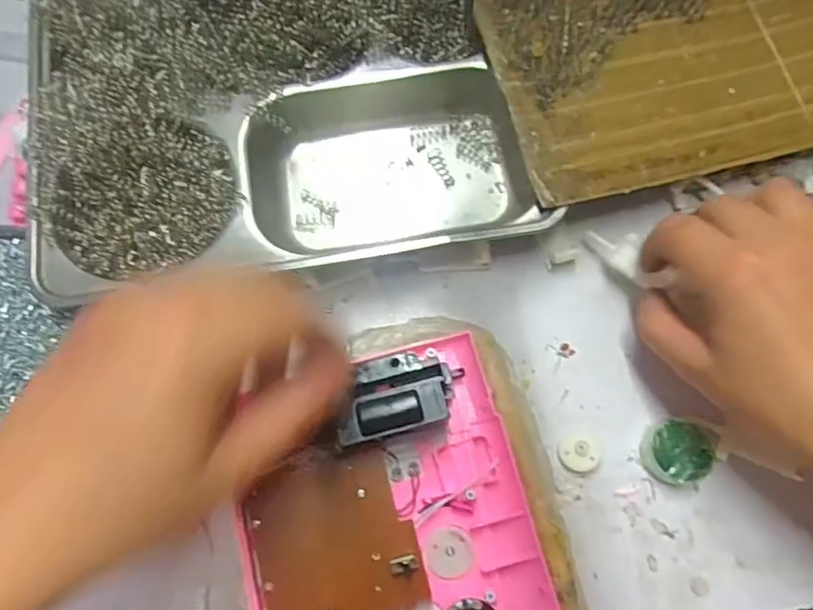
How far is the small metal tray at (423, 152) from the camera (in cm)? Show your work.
Endpoints: (242, 183), (517, 142)
Physical size: about 16.2 cm
Size in the image = sqrt((517 - 242)^2 + (183 - 142)^2) = 278 px
Focal length: about 580 px
Depth = focal length * physical size / size in the image = 580 * 16.2 / 278 = 33.8 cm
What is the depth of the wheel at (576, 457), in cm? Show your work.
Endpoints: (556, 454), (600, 454)
Physical size: about 2.4 cm
Size in the image = 600 - 556 = 44 px
Depth = focal length * physical size / size in the image = 580 * 2.4 / 44 = 31.6 cm
